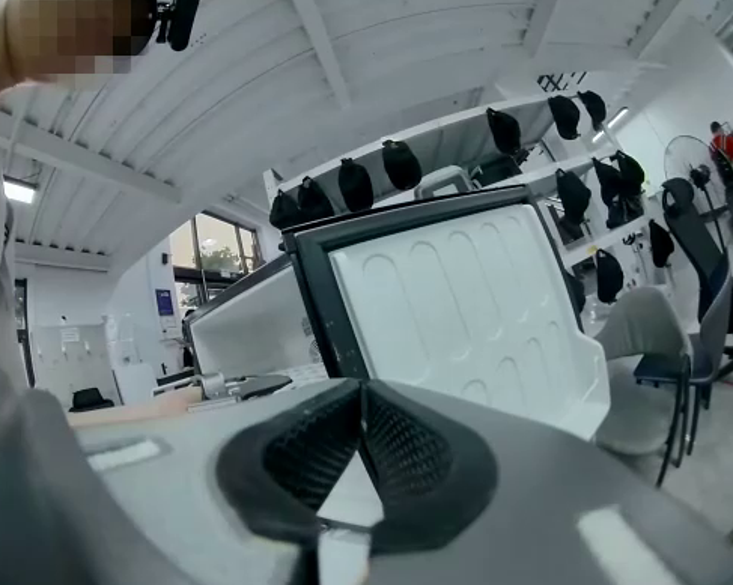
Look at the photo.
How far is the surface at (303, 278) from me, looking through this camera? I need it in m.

0.22

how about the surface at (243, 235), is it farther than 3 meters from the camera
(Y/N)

Y

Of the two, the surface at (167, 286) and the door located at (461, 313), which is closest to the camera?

door located at (461, 313)

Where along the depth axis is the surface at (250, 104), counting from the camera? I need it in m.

1.33

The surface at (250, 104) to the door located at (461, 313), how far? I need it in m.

2.14

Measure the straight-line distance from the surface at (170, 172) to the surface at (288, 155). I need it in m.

1.22

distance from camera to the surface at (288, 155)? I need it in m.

1.91

